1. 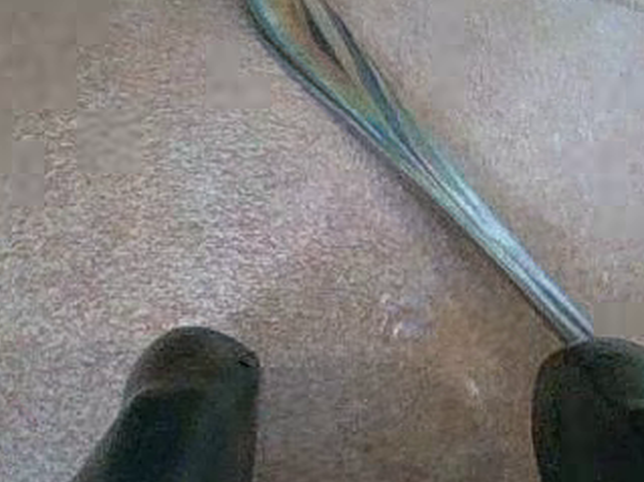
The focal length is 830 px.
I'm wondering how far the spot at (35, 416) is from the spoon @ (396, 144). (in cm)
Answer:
8.1 centimeters
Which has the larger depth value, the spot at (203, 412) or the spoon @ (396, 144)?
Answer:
The spoon @ (396, 144)
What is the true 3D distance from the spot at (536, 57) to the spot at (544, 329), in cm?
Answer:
7.6 centimeters
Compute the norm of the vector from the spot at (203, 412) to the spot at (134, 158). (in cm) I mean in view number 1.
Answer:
6.5 centimeters
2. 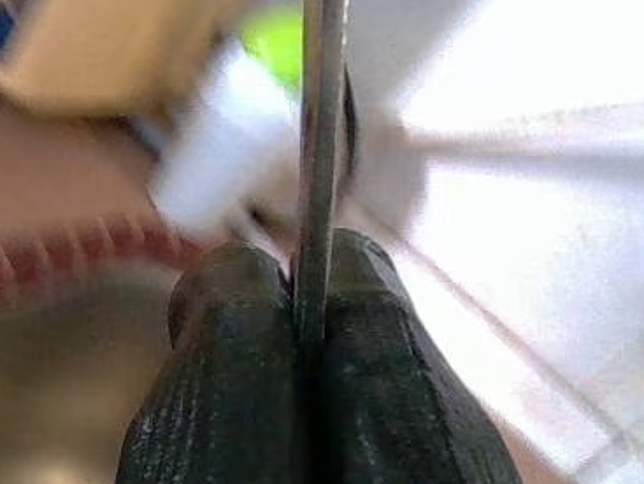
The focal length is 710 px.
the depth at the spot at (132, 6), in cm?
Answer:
27.1 centimeters
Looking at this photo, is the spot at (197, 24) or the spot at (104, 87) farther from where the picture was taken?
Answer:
The spot at (197, 24)
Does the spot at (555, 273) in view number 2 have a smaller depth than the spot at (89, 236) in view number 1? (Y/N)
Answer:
N
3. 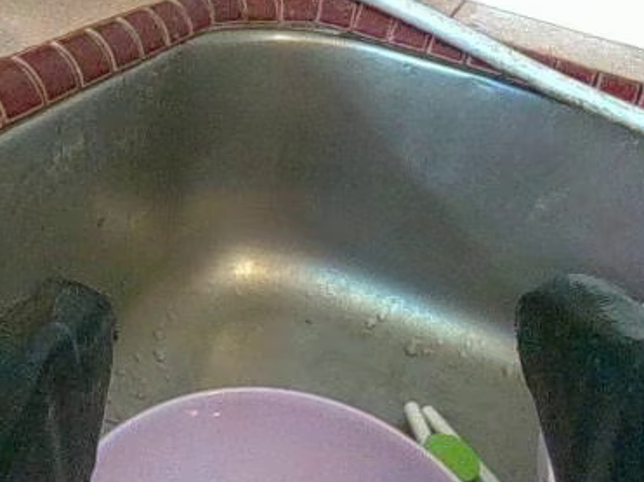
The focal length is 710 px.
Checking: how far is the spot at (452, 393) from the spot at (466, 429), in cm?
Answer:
2.3 centimeters
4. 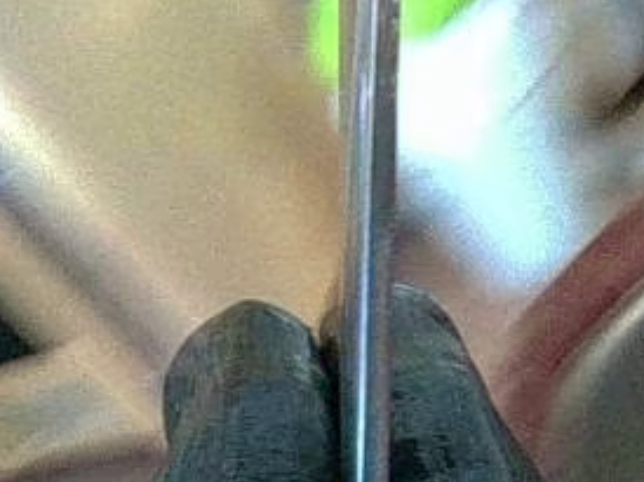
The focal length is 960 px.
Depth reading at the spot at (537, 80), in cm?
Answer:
25.9 centimeters
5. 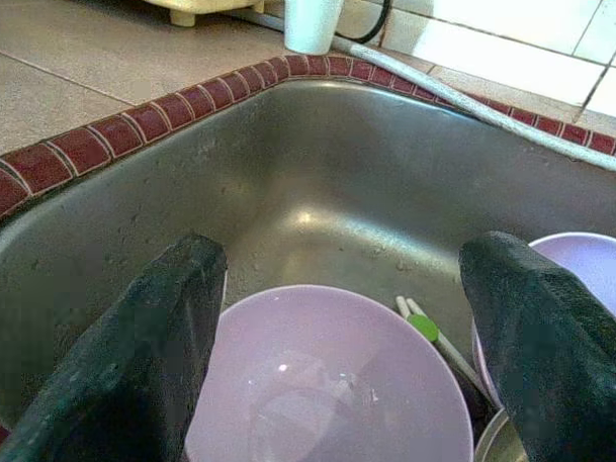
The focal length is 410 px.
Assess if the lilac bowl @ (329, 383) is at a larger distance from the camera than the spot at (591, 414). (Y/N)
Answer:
Y
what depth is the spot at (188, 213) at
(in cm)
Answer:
24.4 centimeters
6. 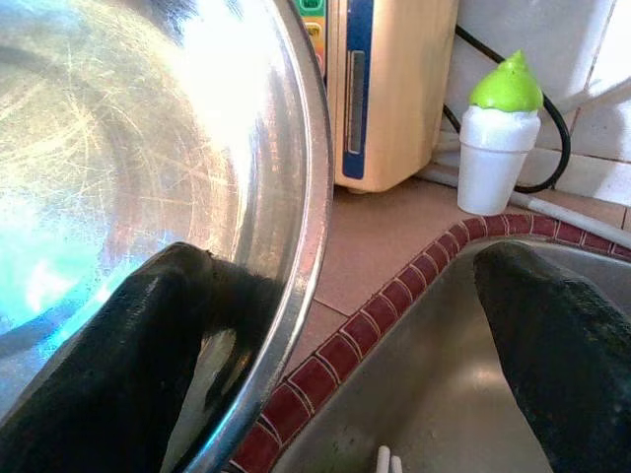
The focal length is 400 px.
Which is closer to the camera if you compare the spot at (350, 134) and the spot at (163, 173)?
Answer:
The spot at (163, 173)
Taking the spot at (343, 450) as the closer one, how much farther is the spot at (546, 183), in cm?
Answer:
14.0 centimeters
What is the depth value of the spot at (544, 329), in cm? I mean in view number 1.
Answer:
12.8 centimeters
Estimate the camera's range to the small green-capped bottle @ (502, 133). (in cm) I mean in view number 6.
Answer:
27.7 centimeters
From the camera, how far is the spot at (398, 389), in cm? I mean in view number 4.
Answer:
7.2 centimeters
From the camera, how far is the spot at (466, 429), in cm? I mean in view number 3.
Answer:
34.8 centimeters
